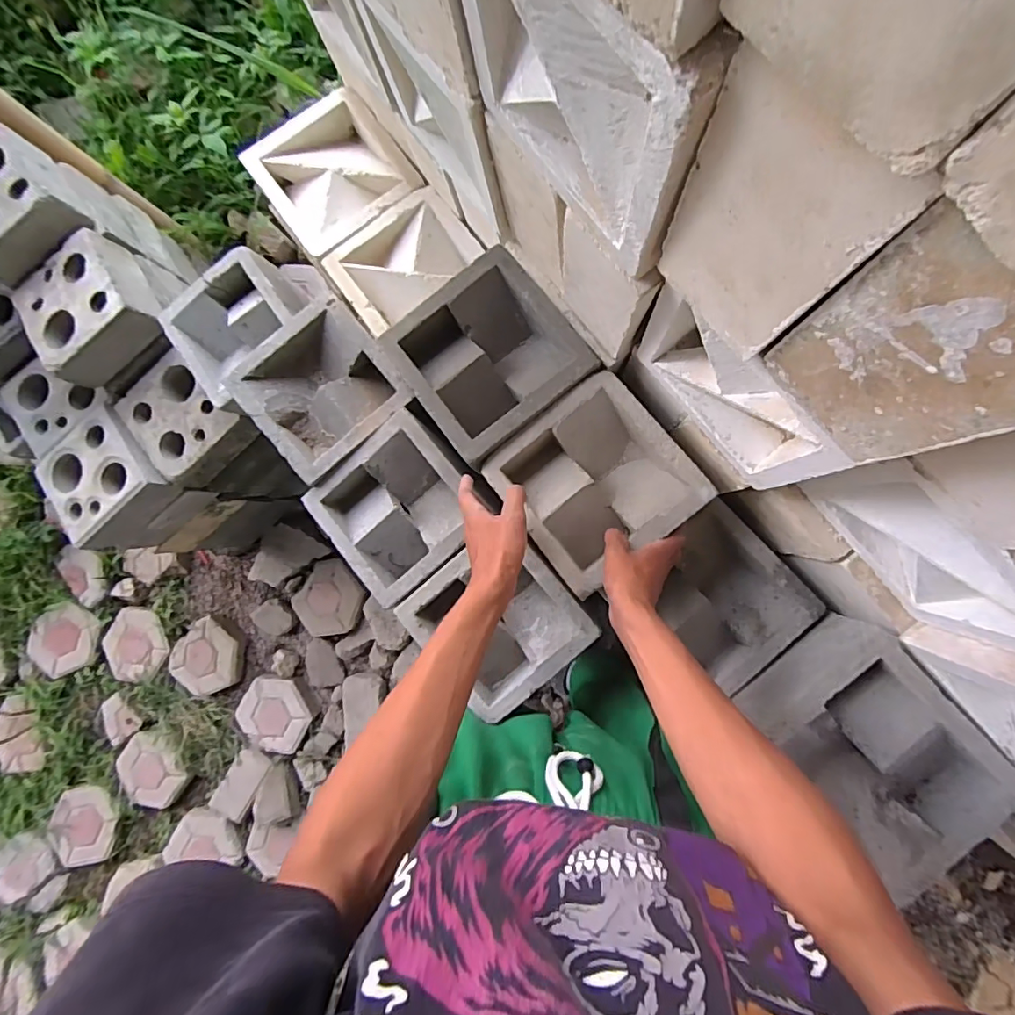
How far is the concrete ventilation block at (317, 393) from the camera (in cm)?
74.6
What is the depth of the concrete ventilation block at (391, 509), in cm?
73.5
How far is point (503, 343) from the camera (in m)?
0.619
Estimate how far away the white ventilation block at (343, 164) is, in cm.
78.9
